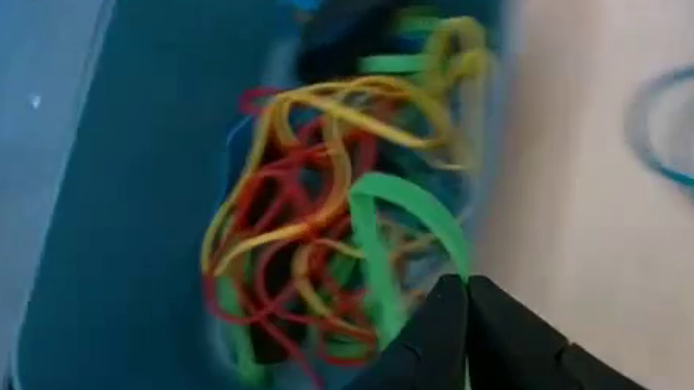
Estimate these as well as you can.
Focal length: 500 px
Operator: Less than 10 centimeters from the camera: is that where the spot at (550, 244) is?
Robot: No
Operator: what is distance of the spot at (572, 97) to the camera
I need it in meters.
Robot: The camera sees the spot at (572, 97) at a depth of 0.189 meters.
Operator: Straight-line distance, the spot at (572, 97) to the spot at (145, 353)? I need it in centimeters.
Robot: The segment joining the spot at (572, 97) and the spot at (145, 353) has a length of 20.0 centimeters.
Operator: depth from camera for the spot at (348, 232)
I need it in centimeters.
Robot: Relative to the camera, the spot at (348, 232) sits at a depth of 19.1 centimeters.
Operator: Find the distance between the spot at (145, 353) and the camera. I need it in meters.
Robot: The spot at (145, 353) appears at a camera distance of 0.211 meters.
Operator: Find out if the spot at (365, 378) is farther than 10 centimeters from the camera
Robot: No
